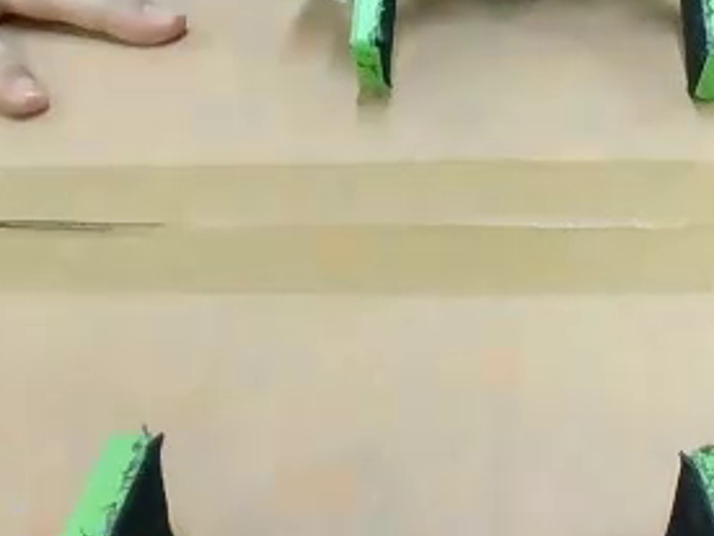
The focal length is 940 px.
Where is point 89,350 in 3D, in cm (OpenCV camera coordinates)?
(-5.8, 1.8, 19.9)

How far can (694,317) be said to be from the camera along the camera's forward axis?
18.2 cm

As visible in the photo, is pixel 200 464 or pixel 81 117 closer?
pixel 200 464

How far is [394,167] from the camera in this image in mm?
234

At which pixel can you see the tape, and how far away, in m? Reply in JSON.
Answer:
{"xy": [381, 223], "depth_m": 0.219}

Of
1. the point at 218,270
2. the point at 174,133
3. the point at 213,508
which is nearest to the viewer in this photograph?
the point at 213,508

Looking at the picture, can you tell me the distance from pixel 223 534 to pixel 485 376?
0.057 metres

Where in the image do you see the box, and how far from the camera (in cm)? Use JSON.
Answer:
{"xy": [381, 376], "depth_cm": 18.0}

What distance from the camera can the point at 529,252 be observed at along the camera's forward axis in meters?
0.203

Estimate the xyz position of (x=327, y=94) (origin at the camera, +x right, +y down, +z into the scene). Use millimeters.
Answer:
(-8, -49, 261)

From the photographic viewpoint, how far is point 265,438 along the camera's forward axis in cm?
17.2

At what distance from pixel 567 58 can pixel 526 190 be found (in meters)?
0.062

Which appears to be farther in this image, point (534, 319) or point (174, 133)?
point (174, 133)

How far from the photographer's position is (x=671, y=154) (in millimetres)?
225

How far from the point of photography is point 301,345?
18.9 cm

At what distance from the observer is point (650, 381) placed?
17.1cm

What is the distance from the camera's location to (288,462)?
168 mm

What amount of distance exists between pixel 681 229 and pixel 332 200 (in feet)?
0.272

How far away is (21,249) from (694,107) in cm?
18.0
